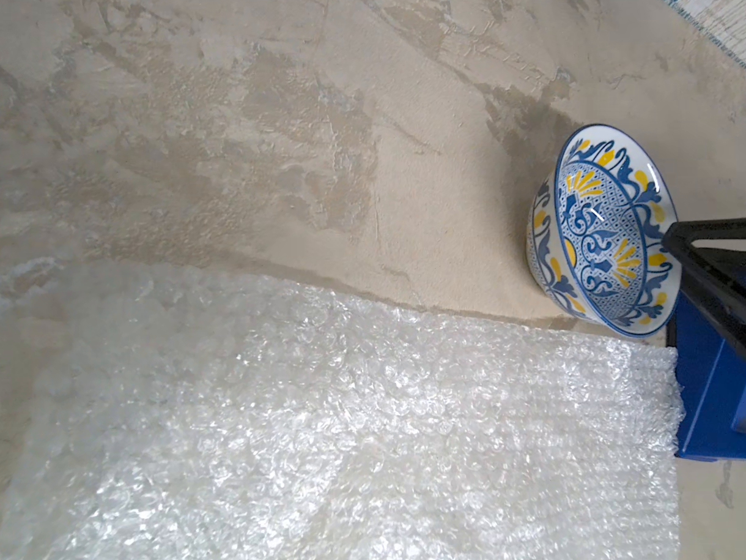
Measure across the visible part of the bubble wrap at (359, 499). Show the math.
True size ≈ 39.0 cm
Endpoints: (10, 488), (676, 509)
Size in pixels = √((676 - 10)² + (509 - 488)²) = 666 px
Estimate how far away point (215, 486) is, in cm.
16.9
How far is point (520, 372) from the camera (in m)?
0.25
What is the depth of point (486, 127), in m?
0.25
